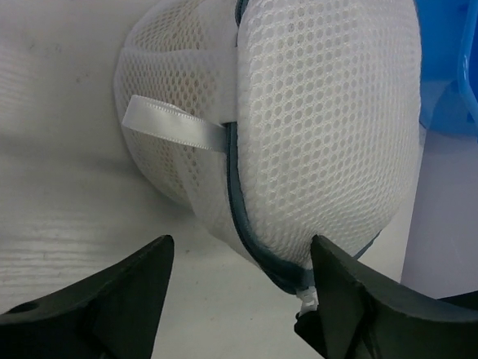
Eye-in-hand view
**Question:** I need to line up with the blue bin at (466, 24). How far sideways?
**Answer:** right: 0.257 m

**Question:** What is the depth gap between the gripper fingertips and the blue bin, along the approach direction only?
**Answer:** 0.322 m

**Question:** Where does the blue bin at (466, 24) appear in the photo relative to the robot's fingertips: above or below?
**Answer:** above

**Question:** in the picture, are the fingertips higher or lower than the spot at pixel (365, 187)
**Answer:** lower

